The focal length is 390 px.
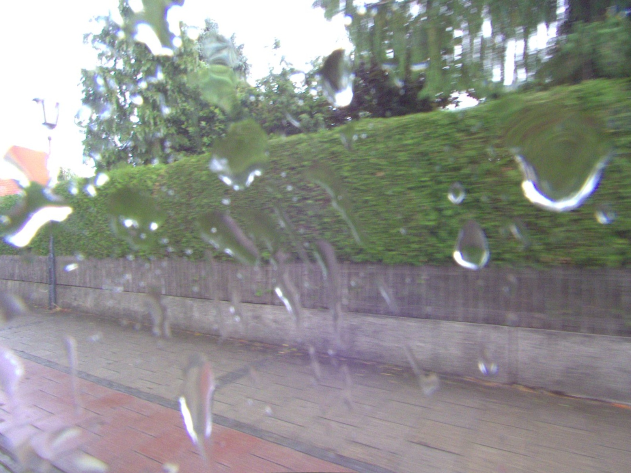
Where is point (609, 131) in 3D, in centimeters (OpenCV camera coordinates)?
(232, -79, 309)

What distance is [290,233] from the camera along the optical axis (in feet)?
15.3

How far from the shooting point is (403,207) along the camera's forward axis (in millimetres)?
3979

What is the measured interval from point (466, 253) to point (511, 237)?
40 cm

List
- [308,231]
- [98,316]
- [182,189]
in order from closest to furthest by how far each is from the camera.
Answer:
[308,231]
[182,189]
[98,316]

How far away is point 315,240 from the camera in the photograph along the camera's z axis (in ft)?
14.8

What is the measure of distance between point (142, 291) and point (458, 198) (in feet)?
17.0

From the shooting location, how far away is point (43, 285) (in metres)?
8.34

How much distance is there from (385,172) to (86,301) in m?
6.24

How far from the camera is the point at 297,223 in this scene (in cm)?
464

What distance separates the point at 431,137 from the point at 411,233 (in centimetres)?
93

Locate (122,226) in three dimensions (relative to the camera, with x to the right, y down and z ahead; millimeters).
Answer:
(-3266, -168, 6540)

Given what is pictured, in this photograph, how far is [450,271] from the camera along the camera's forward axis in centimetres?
380

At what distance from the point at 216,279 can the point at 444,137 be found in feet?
11.4

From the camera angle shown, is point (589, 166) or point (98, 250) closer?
point (589, 166)

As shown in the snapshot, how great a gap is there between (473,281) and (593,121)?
158 centimetres

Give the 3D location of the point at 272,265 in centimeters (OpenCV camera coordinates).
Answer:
(-55, 36, 495)

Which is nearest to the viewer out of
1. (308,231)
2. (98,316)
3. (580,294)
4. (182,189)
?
(580,294)

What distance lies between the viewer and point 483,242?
4.24m

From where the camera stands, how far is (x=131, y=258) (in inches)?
259

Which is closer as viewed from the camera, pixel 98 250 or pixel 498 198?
pixel 498 198

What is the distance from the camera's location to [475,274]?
3679 millimetres

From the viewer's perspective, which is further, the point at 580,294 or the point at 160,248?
the point at 160,248
